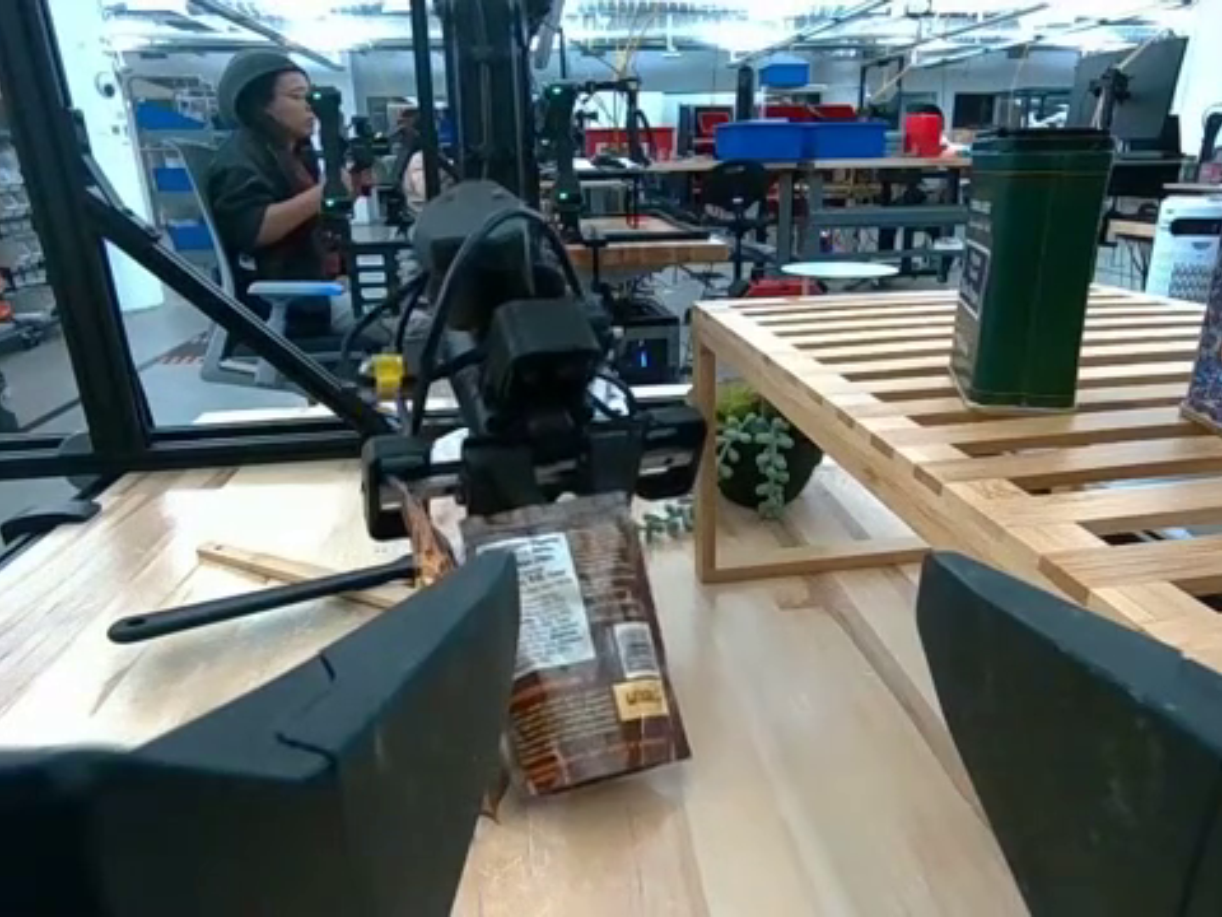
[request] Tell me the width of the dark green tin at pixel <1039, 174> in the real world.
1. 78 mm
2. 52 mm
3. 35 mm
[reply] 3
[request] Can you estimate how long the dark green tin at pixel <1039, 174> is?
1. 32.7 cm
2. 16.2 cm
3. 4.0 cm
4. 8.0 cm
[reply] 4
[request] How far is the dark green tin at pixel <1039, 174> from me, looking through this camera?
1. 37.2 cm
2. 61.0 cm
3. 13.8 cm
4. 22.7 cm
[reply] 4
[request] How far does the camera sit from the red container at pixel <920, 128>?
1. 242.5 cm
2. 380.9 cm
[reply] 2
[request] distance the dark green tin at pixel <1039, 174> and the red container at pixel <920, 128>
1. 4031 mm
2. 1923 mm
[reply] 1
